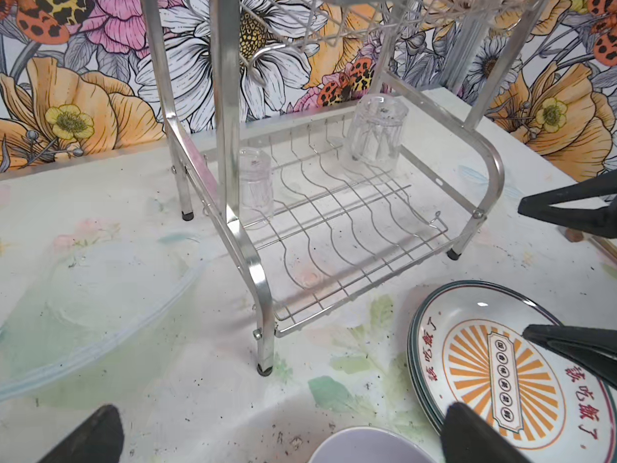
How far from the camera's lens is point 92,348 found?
1.089ft

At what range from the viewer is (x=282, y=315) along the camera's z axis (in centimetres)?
39.2

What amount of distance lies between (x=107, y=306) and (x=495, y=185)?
0.46 m

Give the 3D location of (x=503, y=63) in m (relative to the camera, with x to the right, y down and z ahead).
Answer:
(0.197, -0.161, 0.361)

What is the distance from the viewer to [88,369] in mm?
318

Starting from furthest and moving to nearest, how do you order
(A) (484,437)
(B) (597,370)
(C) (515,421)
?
1. (C) (515,421)
2. (B) (597,370)
3. (A) (484,437)

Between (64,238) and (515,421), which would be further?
(64,238)

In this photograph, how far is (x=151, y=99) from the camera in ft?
1.74

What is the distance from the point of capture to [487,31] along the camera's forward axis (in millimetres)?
793

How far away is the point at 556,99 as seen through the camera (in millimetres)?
724

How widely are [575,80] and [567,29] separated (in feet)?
0.30

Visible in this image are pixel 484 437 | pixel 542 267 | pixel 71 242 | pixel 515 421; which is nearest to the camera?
pixel 484 437

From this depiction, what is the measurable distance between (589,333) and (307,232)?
1.063ft

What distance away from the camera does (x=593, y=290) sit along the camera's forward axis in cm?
49.8

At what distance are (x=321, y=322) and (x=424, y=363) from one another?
0.12m

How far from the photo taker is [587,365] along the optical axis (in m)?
0.23

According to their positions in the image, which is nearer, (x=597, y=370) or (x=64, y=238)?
(x=597, y=370)

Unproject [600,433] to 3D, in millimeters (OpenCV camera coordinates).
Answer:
(276, 181, 340)

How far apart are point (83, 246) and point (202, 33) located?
0.34 m

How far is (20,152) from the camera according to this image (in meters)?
0.48

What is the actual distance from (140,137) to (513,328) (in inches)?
24.17

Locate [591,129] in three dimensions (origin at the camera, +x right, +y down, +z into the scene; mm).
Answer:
(539, -182, 688)

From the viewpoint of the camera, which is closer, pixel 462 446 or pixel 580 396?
pixel 462 446
